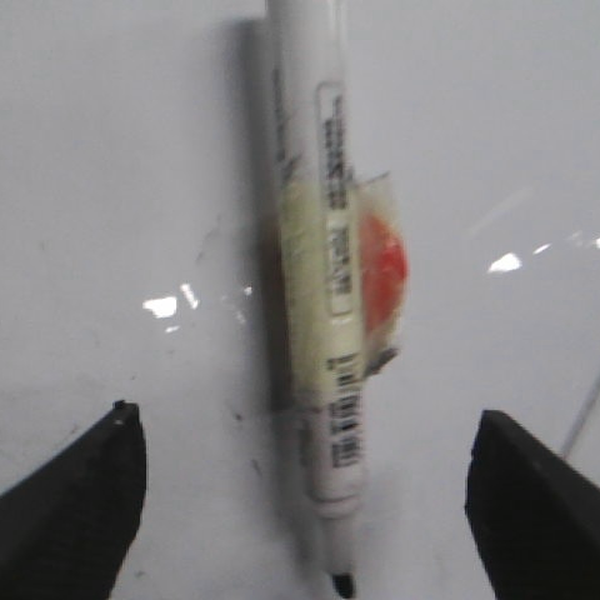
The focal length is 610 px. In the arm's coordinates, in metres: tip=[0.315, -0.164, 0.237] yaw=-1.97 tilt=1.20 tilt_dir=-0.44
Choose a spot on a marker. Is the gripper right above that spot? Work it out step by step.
Marker: at (319, 230)
Where the gripper would land: (277, 578)
Error right in the picture ≈ -0.003 m
Error up in the picture ≈ 0.037 m
Picture right, in the arm's axes = (cos(yaw), sin(yaw)) = (cos(-1.97), sin(-1.97)) = (-0.389, -0.921)
Picture up, in the arm's axes = (-sin(yaw), cos(yaw)) = (0.921, -0.389)
Move = error right × picture right + error up × picture up = -0.003 × (-0.389, -0.921) + 0.037 × (0.921, -0.389) = (0.035, -0.012) m
Goal = tip + move = (0.315, -0.164) + (0.035, -0.012) = (0.350, -0.176) m
Distance to move = √(0.035² + (-0.012)²) = 0.037 m
Lined up (within 0.02 m)? 0.037 ≥ 0.02, so no
